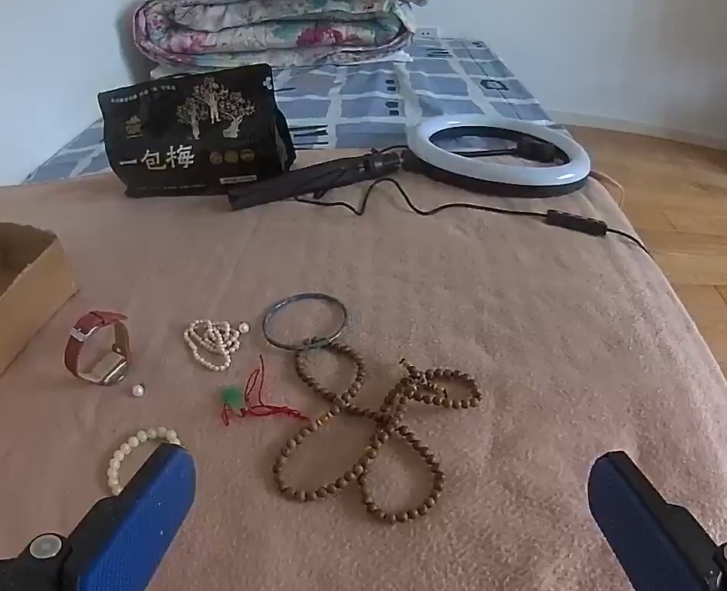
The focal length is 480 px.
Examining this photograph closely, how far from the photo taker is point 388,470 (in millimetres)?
279

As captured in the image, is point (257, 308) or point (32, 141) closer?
point (257, 308)

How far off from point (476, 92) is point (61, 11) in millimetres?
945

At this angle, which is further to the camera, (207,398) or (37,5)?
(37,5)

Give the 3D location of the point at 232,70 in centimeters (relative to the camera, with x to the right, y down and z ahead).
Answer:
(-14.7, -24.9, 47.3)

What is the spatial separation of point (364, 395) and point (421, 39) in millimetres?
1432

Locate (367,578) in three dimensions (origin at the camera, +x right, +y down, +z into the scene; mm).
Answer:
(1, 154, 227)

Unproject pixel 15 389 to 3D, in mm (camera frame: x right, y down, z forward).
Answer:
(-307, 79, 331)

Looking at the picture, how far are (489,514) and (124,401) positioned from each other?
0.270 m

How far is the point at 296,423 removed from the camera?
0.308 metres

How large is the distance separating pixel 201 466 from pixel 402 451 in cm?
13.1

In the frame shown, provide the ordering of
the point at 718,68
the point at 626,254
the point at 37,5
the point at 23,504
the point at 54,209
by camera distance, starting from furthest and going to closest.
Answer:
the point at 718,68, the point at 37,5, the point at 54,209, the point at 626,254, the point at 23,504

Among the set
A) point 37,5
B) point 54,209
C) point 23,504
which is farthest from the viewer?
point 37,5

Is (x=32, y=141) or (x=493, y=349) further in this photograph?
(x=32, y=141)

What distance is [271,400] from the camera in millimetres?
323

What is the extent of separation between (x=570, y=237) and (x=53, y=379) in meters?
0.517

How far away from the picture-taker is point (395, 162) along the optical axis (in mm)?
581

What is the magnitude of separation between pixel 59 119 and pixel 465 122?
84.1 cm

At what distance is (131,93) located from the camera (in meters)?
0.493

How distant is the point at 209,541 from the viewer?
24.4 centimetres

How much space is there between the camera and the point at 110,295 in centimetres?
42.2

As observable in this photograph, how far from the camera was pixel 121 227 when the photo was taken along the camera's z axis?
51.9cm

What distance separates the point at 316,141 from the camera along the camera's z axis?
27.71 inches
